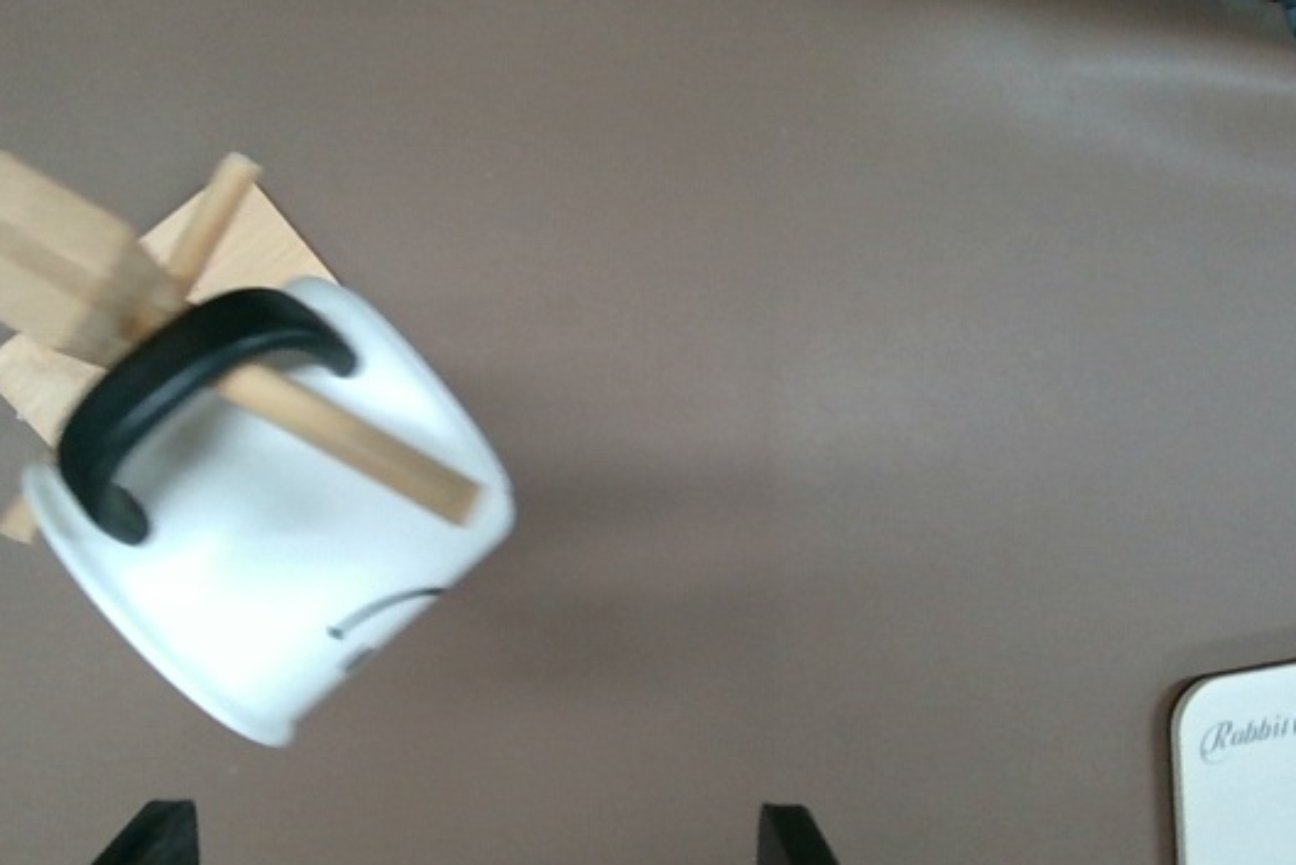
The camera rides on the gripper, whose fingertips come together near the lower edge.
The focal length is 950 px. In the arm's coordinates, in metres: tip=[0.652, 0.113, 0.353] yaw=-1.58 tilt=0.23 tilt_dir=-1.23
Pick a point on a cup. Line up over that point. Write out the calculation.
Cup: pixel (275, 550)
Where the gripper would land: (383, 607)
Offset right in the picture ≈ -0.036 m
Offset up in the picture ≈ 0.051 m
Picture right, in the arm's axes = (cos(yaw), sin(yaw)) = (cos(-1.58), sin(-1.58)) = (-0.009, -1.000)
Picture up, in the arm's axes = (-sin(yaw), cos(yaw)) = (1.000, -0.009)
Move = offset right × picture right + offset up × picture up = -0.036 × (-0.009, -1.000) + 0.051 × (1.000, -0.009) = (0.051, 0.036) m
New position = tip + move = (0.652, 0.113) + (0.051, 0.036) = (0.703, 0.149) m
Length of the move = √(0.051² + 0.036²) = 0.062 m
Already lined up (within 0.02 m)? 0.062 ≥ 0.02, so no
